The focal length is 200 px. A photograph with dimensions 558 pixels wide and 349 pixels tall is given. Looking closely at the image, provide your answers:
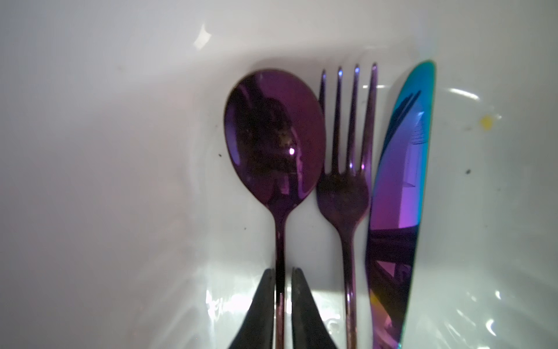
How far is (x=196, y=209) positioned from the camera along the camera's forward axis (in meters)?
0.096

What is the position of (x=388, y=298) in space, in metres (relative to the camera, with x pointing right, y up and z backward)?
(0.046, -0.053, -0.084)

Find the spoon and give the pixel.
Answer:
(275, 135)

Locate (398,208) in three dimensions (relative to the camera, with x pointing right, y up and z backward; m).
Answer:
(0.047, -0.015, -0.078)

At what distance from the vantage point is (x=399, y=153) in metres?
0.077

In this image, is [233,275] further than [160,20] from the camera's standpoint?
Yes

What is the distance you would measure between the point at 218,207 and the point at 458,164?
0.344ft

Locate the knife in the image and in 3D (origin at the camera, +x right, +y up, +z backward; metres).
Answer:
(398, 181), at (0.046, -0.005, -0.077)

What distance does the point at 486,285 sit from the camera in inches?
3.26

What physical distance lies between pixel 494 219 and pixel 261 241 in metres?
0.099

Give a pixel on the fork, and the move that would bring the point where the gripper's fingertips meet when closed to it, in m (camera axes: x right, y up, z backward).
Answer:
[344,187], offset (0.028, 0.042, 0.008)

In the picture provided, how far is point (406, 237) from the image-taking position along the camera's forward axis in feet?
0.256

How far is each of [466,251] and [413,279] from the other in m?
0.024

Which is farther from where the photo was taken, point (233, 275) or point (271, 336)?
point (233, 275)

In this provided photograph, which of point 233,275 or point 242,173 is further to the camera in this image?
point 233,275

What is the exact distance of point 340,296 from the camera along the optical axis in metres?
0.094

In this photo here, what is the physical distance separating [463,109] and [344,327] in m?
0.105

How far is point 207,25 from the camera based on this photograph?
0.250 feet

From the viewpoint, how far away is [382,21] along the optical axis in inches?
2.90

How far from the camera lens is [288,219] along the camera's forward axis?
92mm
